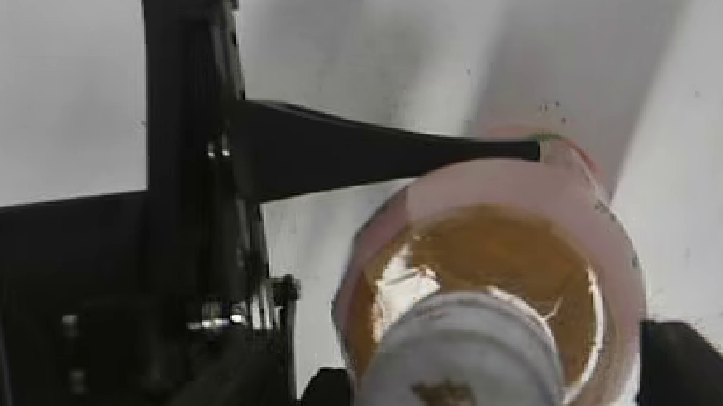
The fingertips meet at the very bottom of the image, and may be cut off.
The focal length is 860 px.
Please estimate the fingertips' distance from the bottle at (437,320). 10 millimeters.
